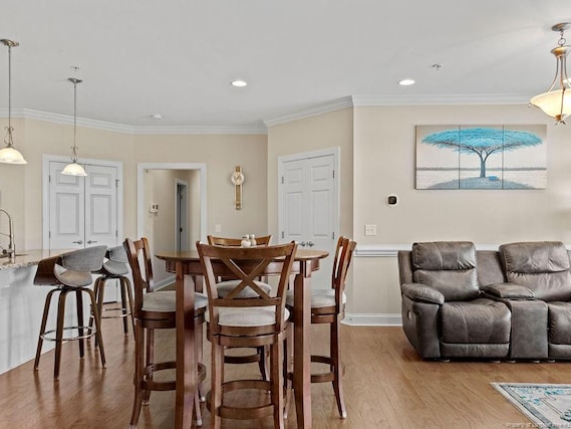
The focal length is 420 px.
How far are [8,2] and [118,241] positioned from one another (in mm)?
3920

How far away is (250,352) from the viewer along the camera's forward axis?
3.80 metres

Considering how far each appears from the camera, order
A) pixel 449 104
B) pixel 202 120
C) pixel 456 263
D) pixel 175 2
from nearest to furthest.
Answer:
pixel 175 2, pixel 456 263, pixel 449 104, pixel 202 120

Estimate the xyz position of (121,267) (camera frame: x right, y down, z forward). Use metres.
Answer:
(-1.65, 0.54, 4.27)

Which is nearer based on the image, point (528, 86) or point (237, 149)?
point (528, 86)

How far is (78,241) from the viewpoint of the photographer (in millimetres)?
5877

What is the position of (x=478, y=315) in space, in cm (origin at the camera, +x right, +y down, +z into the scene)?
(160, 84, 346)

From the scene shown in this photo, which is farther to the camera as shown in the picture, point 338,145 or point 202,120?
point 202,120

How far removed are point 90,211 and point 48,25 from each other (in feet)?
11.1

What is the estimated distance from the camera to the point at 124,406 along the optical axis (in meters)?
2.71

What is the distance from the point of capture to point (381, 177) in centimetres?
487

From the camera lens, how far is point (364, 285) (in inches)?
190

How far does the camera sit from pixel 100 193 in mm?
6092

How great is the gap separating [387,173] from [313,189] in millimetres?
967

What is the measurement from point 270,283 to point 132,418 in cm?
354

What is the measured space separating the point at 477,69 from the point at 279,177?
2731mm

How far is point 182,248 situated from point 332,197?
4.16 metres

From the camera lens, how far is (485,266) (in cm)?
417

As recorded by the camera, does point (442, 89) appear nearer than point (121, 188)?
Yes

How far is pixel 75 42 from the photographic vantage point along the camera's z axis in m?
3.37

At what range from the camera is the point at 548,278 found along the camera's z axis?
13.1 ft

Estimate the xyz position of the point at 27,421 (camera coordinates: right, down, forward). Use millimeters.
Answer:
(-1528, 1225, 2512)

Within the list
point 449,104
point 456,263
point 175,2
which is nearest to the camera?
point 175,2
